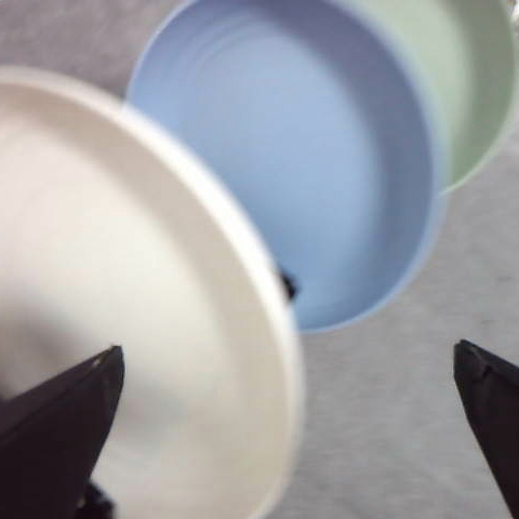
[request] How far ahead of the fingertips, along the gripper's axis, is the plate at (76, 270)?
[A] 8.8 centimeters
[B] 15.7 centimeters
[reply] A
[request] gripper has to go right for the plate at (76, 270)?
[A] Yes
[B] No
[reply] B
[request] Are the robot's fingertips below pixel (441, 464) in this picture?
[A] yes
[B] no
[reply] B
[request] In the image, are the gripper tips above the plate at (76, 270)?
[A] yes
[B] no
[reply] B
